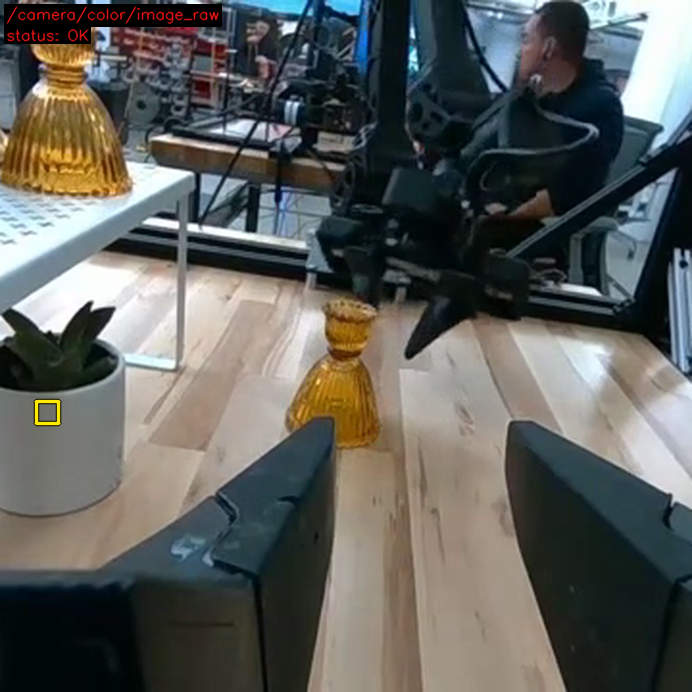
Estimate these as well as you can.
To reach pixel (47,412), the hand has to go left.
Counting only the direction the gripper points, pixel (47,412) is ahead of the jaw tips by 18.5 centimeters.
